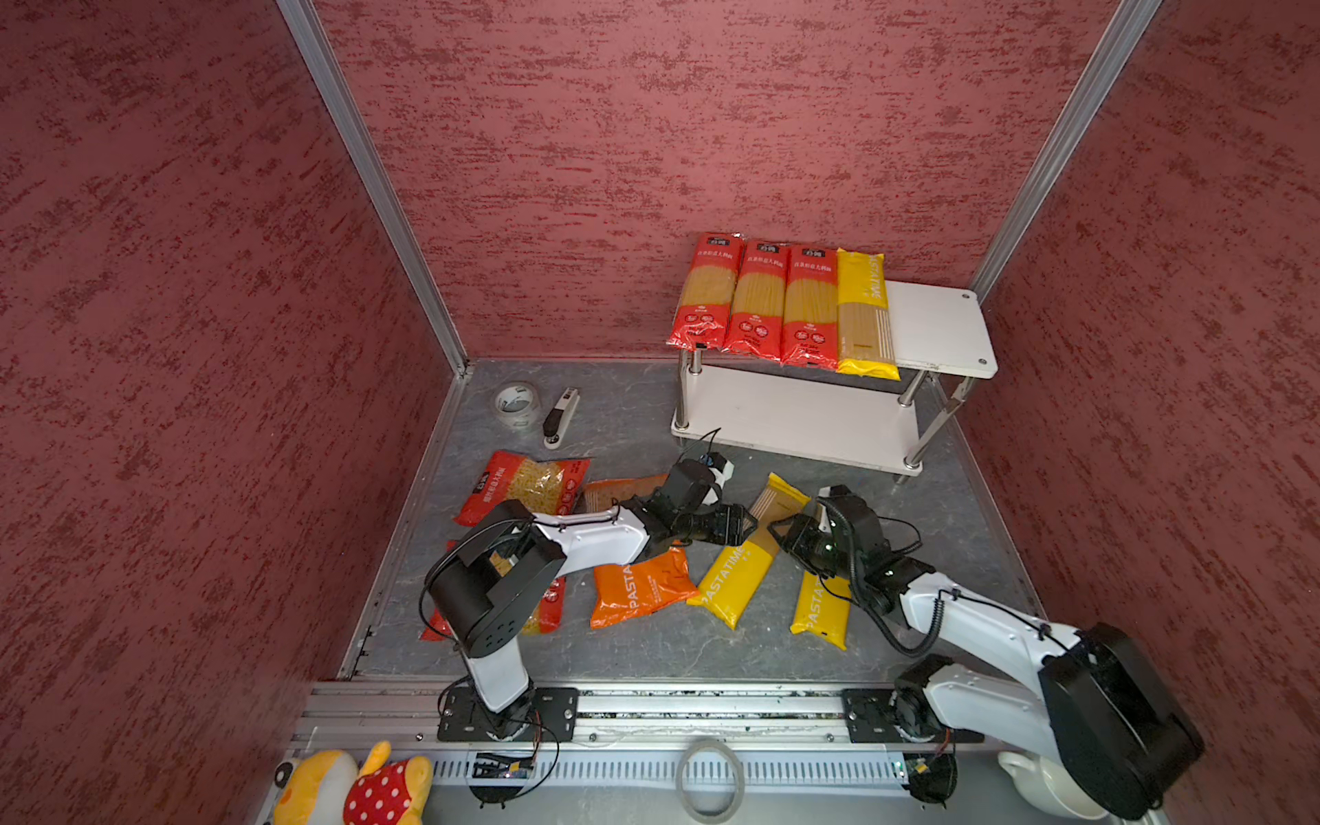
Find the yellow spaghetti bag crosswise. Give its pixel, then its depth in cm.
(864, 336), 75.7 cm
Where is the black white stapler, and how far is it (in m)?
(557, 420), 1.077 m
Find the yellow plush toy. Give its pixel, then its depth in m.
(328, 787), 0.638 m
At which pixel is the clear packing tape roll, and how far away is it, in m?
(518, 403), 1.146 m
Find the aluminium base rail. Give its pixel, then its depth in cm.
(579, 735), 75.4 cm
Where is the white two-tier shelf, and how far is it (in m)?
(749, 403), 1.072 m
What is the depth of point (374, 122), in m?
0.841
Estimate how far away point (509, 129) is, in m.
0.840
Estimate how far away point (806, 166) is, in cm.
88.7
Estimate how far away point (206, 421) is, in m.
0.595
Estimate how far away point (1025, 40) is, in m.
0.749
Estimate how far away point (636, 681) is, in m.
0.797
